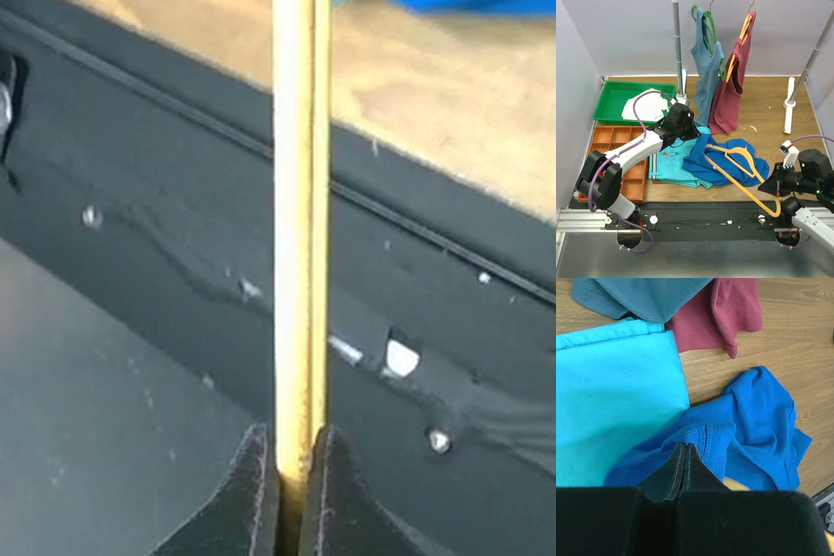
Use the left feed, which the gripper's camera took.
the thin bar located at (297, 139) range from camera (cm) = 11.6
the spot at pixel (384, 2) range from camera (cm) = 36.3
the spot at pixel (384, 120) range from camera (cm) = 37.0
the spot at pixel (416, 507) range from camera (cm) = 37.9
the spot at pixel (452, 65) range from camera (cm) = 34.6
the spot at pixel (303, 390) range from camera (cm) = 12.0
